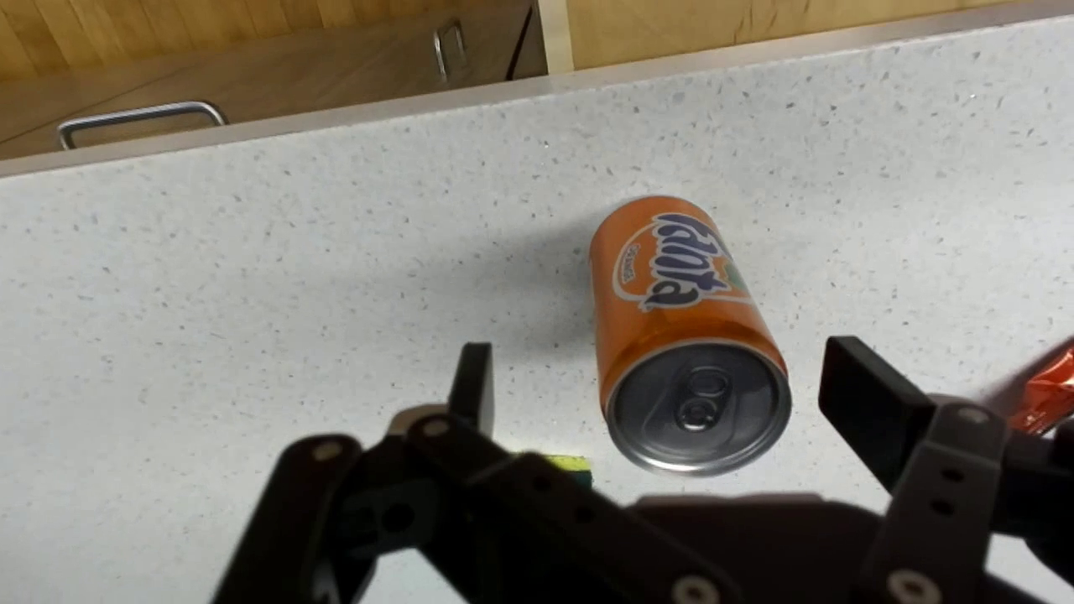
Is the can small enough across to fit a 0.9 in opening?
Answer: no
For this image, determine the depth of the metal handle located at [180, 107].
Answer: 14.1 in
